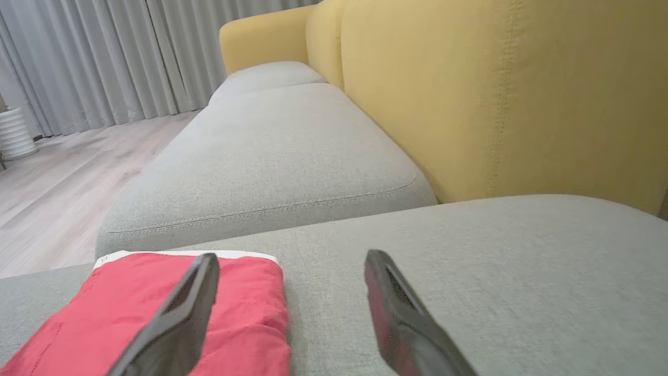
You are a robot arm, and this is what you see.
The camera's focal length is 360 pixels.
Measured from the camera, pixel x=512, y=82 is 0.496 metres away.
Comparing how far pixel x=38, y=248 and pixel x=605, y=35 are from the camera, the farther is pixel x=38, y=248.
The distance from the camera to the yellow backrest at x=514, y=71 is 0.490 metres.
Seen from the camera, pixel x=366, y=88 lies at a depth of 1.120 metres.
Given pixel x=32, y=187 and pixel x=482, y=136, the farther one from the lens is pixel x=32, y=187.
In this image, the depth of pixel x=435, y=96 is roughly 0.645 metres.
